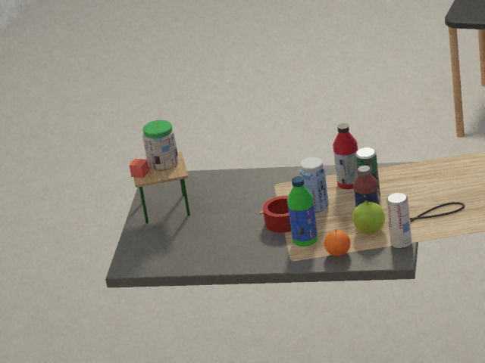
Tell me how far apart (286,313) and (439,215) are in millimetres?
1145

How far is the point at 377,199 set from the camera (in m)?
4.625

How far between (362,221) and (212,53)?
2.830 metres

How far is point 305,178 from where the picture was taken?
4.660 metres

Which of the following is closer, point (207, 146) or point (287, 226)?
point (287, 226)

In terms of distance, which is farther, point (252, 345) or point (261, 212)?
point (252, 345)

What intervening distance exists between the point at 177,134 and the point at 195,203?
1926 mm

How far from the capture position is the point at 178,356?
5531mm

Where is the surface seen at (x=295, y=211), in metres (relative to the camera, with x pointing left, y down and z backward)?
(-0.130, 0.074, -4.531)

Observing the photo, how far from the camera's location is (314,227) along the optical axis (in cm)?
456.7

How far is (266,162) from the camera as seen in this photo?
21.243ft

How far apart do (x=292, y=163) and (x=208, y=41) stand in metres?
1.099

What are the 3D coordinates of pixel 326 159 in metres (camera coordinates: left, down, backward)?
(-0.297, -0.076, -6.440)

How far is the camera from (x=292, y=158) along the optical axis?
6479 millimetres

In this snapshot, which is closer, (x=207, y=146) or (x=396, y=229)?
(x=396, y=229)

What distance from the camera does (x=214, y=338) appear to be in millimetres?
5590

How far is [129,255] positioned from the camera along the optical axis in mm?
4647
